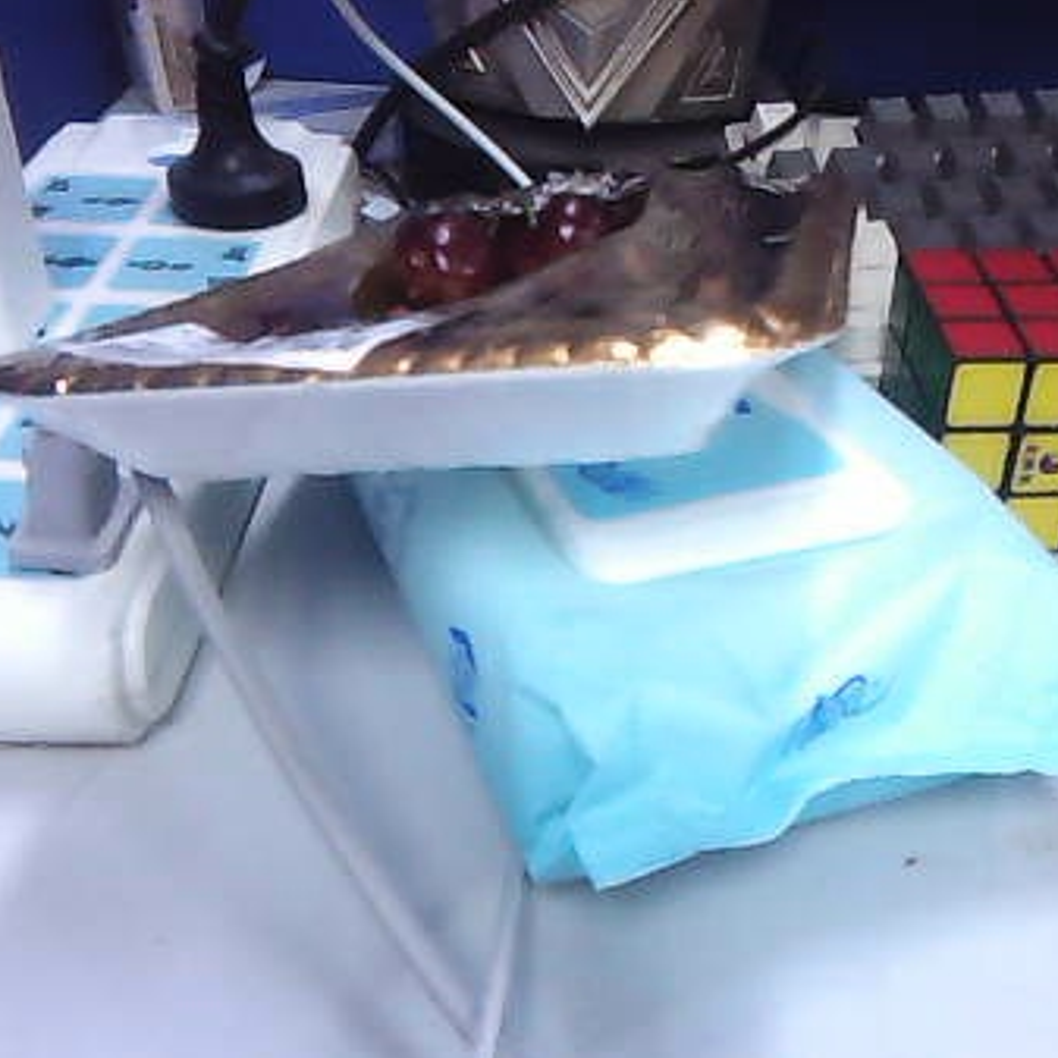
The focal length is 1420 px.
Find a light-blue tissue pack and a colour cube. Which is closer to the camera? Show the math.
Light-blue tissue pack: at (670, 720), depth ≈ 24.6 cm
Colour cube: at (1034, 362), depth ≈ 31.7 cm
Compare the depths: 24.6 < 31.7
Closer: light-blue tissue pack
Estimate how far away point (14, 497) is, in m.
0.307
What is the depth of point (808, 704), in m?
0.254
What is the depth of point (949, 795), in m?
0.287
